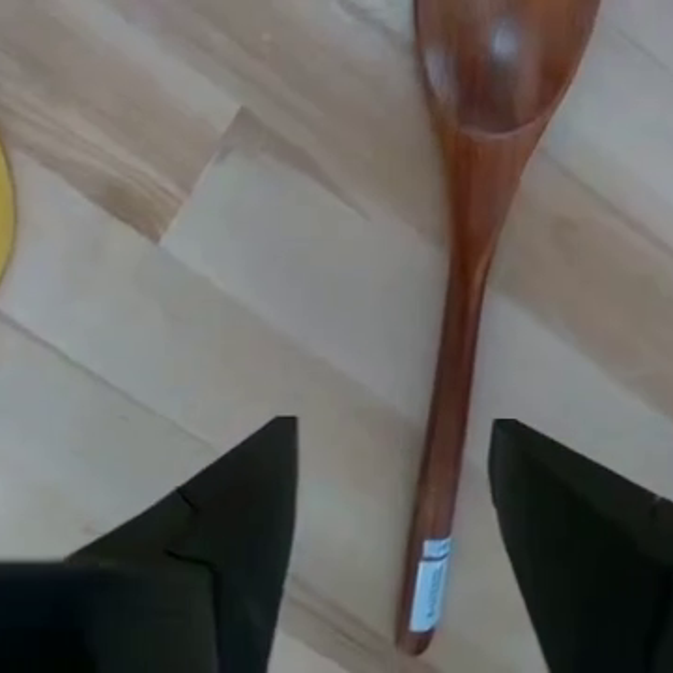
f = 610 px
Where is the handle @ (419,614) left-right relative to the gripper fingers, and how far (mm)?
right by 14 millimeters
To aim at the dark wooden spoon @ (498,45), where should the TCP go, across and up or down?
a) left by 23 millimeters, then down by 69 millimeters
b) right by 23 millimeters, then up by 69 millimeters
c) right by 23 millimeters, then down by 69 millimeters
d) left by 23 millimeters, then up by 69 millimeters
b
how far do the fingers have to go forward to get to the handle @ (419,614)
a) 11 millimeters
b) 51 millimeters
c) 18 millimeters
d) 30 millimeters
b
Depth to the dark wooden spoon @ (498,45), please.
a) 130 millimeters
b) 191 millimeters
a
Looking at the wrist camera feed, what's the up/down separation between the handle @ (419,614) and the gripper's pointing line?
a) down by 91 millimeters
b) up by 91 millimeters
a
